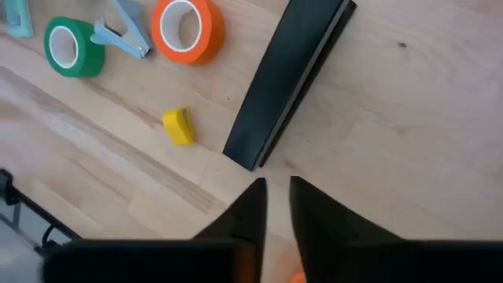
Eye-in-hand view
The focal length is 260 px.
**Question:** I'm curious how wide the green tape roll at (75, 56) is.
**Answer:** About 2.6 in, judging by the image.

